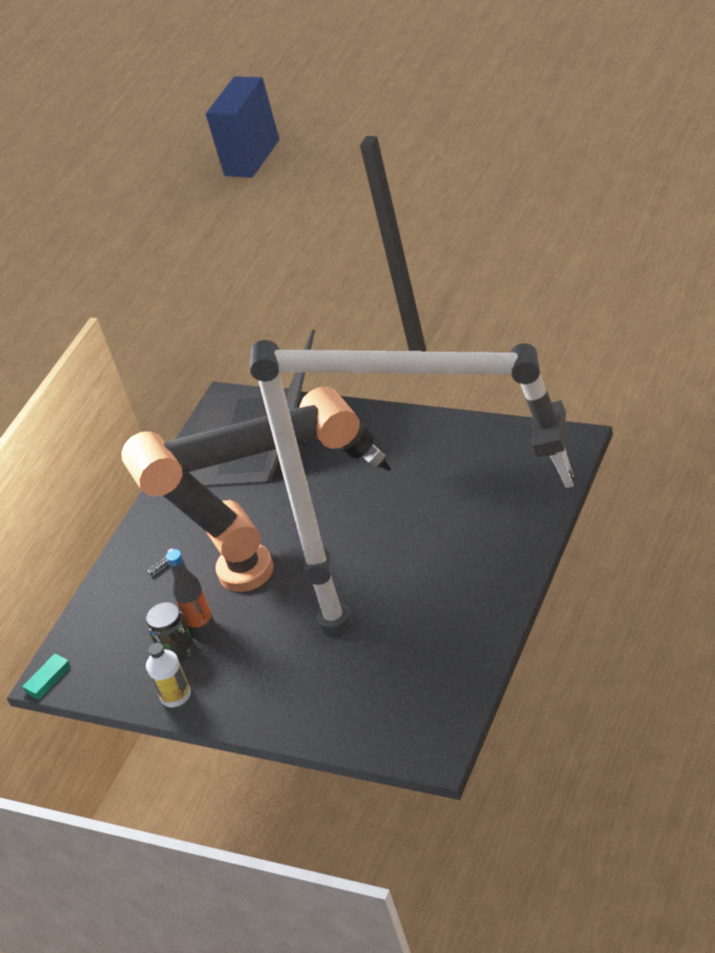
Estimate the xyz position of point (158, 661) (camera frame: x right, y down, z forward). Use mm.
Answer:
(-401, 373, 3546)

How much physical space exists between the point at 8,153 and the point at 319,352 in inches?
176.87

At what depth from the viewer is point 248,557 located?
3.770m

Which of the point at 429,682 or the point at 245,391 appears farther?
the point at 245,391

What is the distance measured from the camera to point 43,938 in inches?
145.96

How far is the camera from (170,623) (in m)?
3.634

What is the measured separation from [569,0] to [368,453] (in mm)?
4107

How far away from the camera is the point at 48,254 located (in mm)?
6707

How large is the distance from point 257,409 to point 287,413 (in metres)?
0.968

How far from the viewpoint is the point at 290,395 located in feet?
13.585

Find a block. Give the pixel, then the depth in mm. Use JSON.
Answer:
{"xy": [47, 677], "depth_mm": 3725}

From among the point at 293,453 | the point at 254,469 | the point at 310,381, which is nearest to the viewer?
the point at 293,453

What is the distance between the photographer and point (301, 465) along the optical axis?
337.8cm

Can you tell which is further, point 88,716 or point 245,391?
point 245,391

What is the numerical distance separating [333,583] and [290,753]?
0.453 metres

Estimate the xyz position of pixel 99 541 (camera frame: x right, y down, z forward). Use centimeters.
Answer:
(-66.6, 16.7, 453.4)

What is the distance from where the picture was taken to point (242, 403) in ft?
14.024

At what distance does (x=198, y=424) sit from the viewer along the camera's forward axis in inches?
167.30
